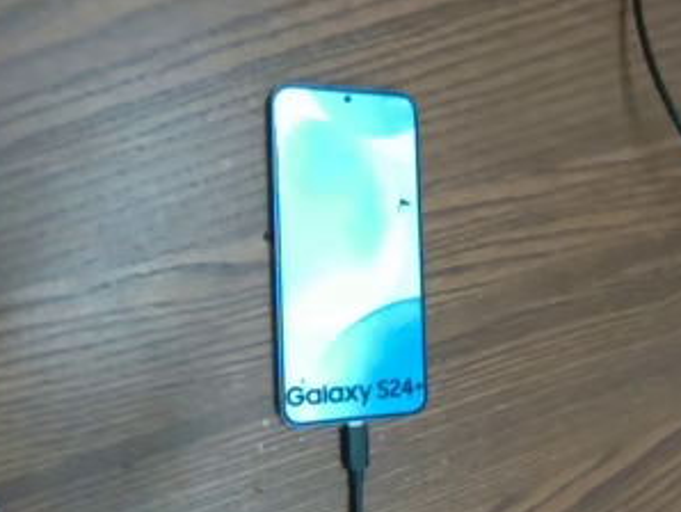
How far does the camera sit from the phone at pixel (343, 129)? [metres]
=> about 0.351 m
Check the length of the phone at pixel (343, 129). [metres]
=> about 0.155 m
